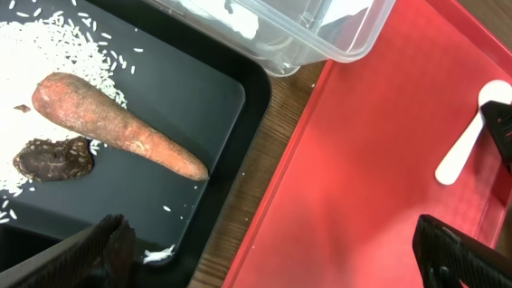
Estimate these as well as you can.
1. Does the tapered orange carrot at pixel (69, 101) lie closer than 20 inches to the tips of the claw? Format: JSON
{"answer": true}
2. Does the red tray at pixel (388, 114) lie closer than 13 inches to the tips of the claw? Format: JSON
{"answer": true}
